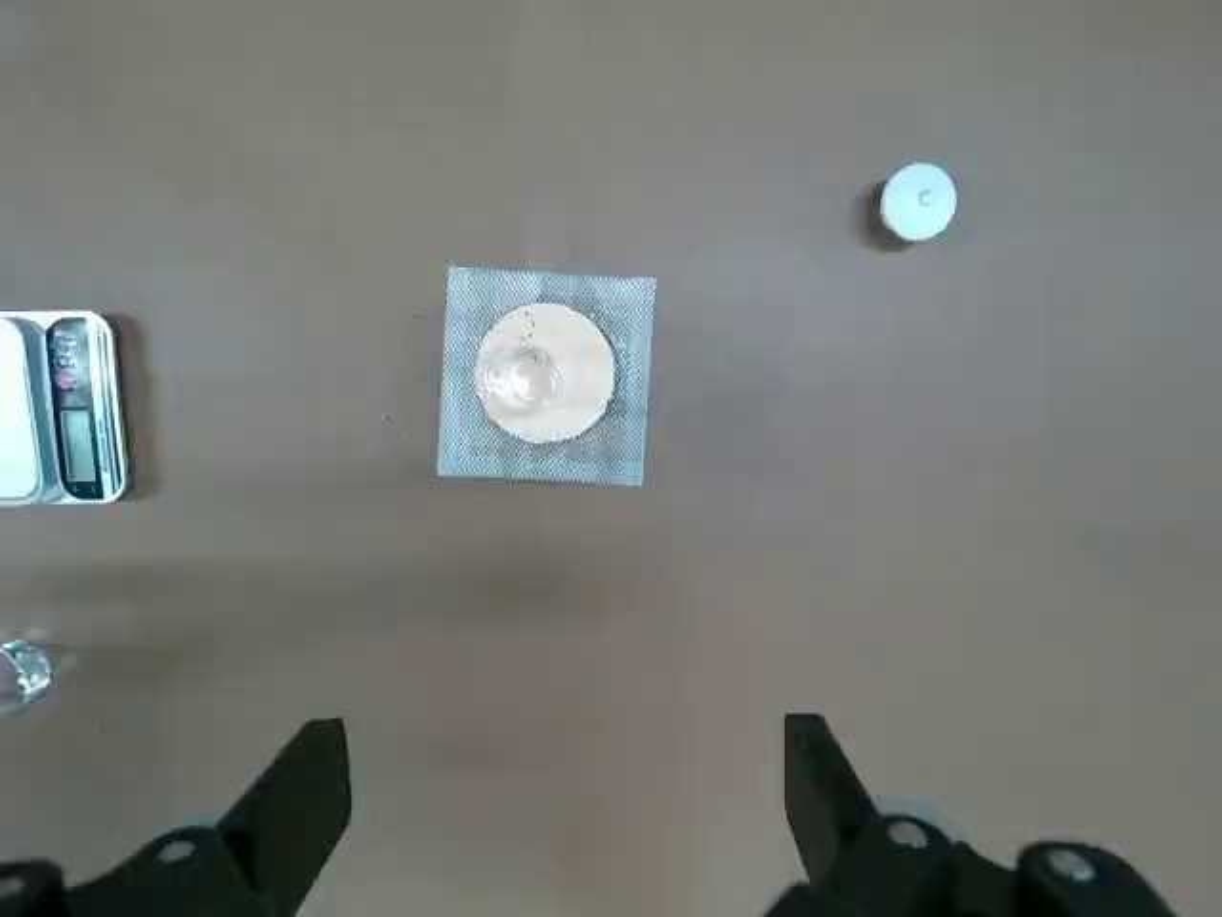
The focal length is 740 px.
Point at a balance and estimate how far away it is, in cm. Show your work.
Location: (62, 409)
Endpoints: (63, 312), (63, 503)
Size in pixels = 503 - 312 = 191 px
Physical size ≈ 14.8 cm
Depth = focal length · physical size / size in pixels = 740 · 14.8 / 191 = 57.3 cm
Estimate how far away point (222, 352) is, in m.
0.578
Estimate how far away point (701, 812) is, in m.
0.607
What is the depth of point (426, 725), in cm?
60.7
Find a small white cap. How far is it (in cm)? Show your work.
Location: (919, 195)
Endpoints: (918, 163), (918, 241)
Size in pixels = 241 - 163 = 78 px
Physical size ≈ 5.3 cm
Depth = focal length · physical size / size in pixels = 740 · 5.3 / 78 = 50.3 cm
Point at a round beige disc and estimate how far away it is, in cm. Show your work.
Location: (545, 363)
Endpoints: (545, 304), (545, 442)
Size in pixels = 442 - 304 = 138 px
Physical size ≈ 8.1 cm
Depth = focal length · physical size / size in pixels = 740 · 8.1 / 138 = 43.4 cm
